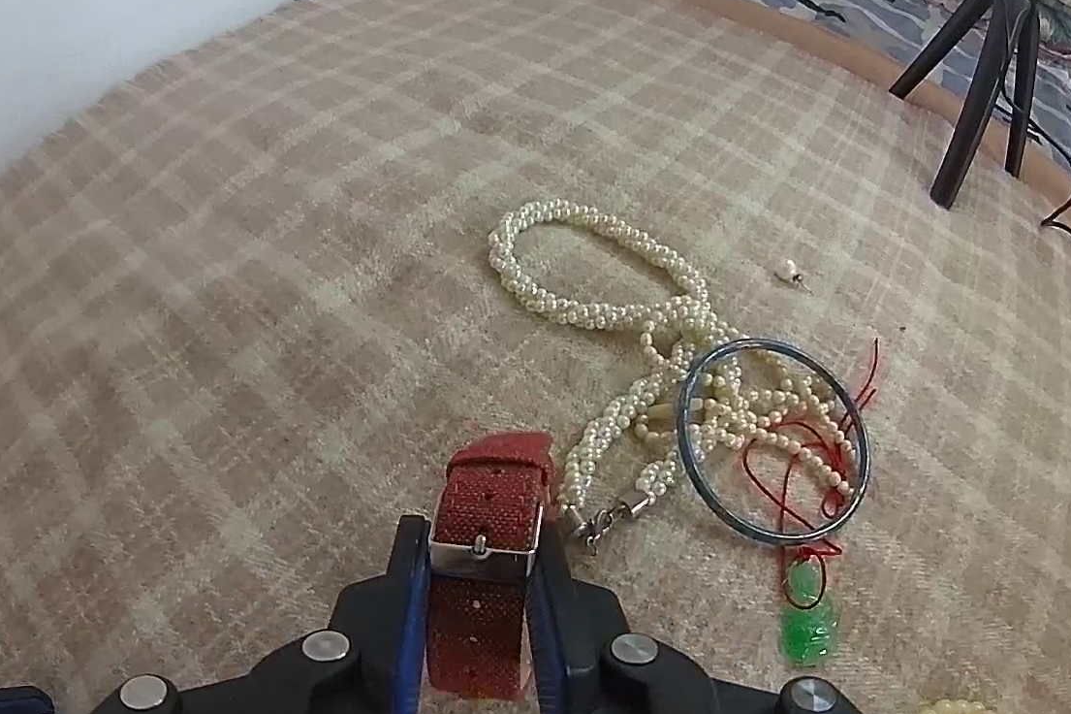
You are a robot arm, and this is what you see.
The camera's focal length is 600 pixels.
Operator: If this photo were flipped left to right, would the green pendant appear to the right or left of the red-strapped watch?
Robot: left
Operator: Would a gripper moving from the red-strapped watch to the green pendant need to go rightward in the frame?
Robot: yes
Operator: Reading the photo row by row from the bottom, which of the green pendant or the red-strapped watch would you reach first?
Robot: the green pendant
